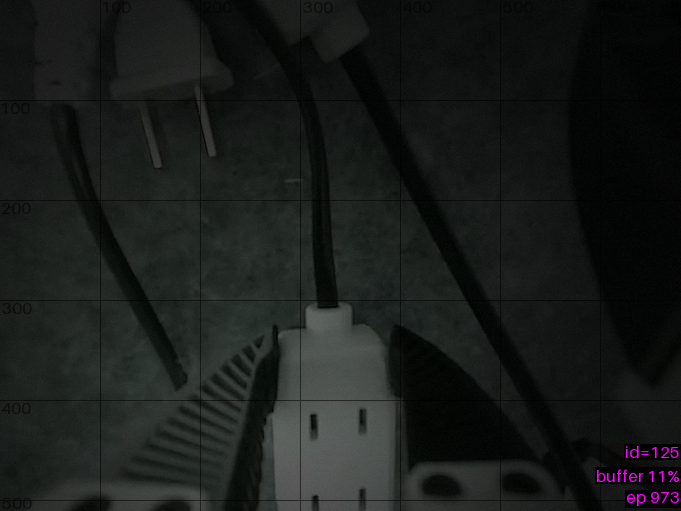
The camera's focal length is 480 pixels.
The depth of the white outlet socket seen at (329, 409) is 4.0 inches.
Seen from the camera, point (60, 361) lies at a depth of 4.5 inches.
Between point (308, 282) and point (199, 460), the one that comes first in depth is point (199, 460).
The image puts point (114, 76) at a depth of 3.8 inches.
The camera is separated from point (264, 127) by 4.1 inches.
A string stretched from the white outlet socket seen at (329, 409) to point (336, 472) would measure 0.5 inches.
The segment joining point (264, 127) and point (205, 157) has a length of 0.6 inches.
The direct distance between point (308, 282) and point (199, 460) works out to 1.9 inches.
